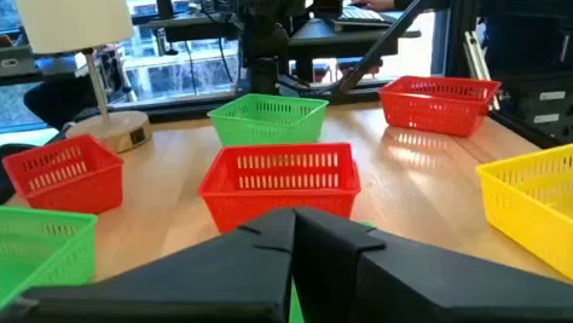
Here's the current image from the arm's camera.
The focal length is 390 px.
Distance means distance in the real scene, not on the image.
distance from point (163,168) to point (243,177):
0.155 meters
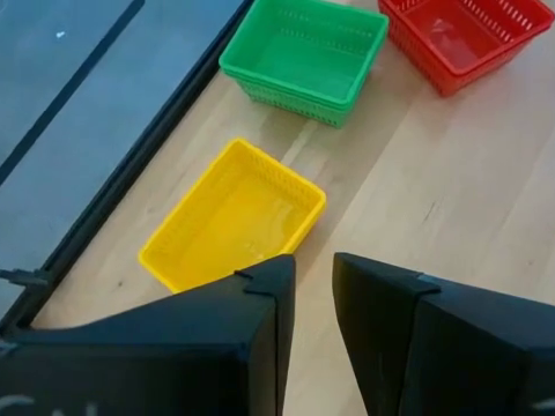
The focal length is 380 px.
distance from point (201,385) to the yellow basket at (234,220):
0.361 meters
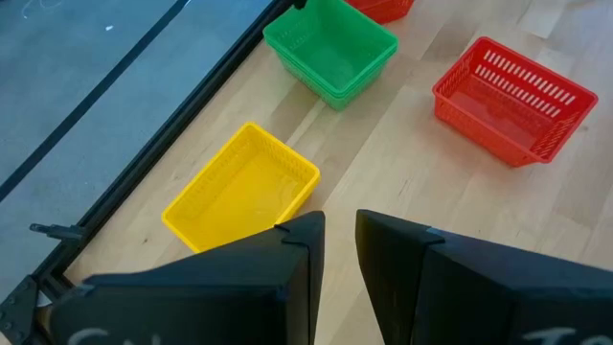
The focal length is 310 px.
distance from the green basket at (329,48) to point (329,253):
0.304 meters
